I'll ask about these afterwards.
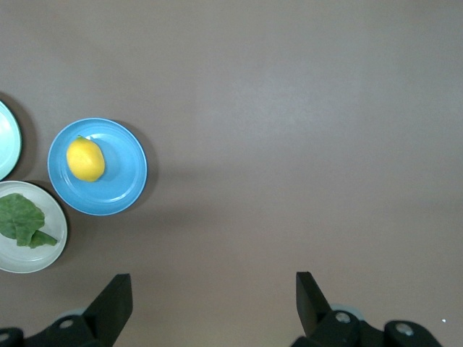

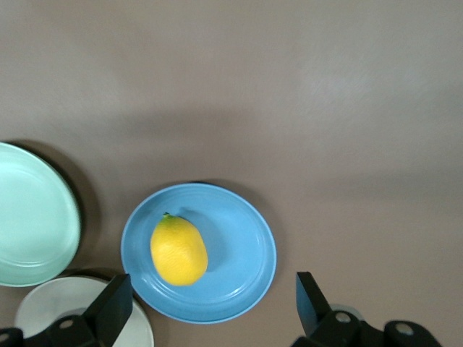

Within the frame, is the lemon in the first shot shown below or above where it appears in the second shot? above
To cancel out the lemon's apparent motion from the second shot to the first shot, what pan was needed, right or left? left
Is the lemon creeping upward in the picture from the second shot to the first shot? yes
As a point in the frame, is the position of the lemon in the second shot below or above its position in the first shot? below
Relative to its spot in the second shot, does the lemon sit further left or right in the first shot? left
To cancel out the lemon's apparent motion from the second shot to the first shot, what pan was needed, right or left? left
